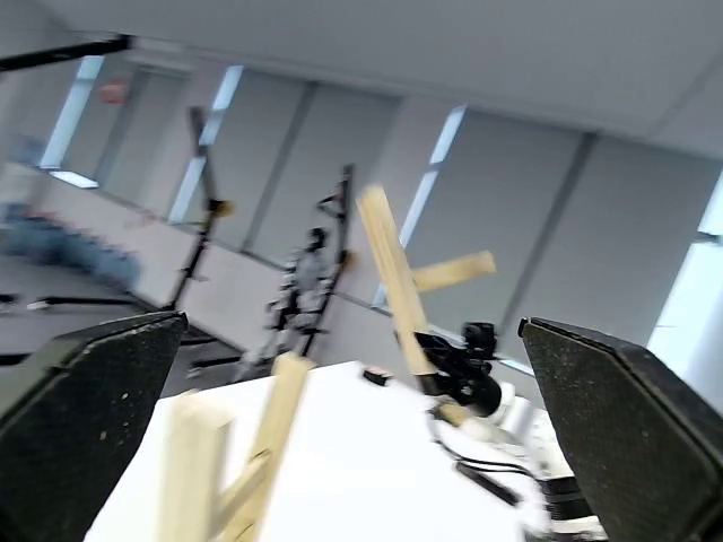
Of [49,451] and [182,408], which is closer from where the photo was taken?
[49,451]

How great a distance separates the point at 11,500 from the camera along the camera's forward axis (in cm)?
4.6

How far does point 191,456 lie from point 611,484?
0.711 ft

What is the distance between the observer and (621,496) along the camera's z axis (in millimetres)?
62

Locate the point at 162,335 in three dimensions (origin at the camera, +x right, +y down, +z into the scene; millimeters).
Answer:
(-49, 10, 85)

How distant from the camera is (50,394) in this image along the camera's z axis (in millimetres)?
54

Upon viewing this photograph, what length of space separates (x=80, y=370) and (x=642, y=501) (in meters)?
0.100

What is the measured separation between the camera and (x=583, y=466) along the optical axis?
0.073 metres

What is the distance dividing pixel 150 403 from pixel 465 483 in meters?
0.878

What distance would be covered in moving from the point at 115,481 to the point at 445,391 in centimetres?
47.6

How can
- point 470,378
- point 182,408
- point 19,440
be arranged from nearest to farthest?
point 19,440 → point 182,408 → point 470,378

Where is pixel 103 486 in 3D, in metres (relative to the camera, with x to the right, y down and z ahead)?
(-0.053, 0.039, 0.070)

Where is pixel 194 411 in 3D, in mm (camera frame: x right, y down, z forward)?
(-101, 71, 210)

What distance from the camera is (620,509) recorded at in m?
0.062

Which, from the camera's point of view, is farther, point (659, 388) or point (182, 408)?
point (182, 408)

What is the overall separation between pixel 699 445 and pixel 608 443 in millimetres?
18

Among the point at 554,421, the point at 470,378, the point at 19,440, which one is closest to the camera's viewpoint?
the point at 19,440

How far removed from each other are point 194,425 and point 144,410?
143 mm

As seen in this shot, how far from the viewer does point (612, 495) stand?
0.065m

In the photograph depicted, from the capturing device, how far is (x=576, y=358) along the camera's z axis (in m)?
0.076

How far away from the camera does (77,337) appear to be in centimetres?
6.6

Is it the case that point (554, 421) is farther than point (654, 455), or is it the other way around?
point (554, 421)

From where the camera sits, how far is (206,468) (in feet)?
0.683
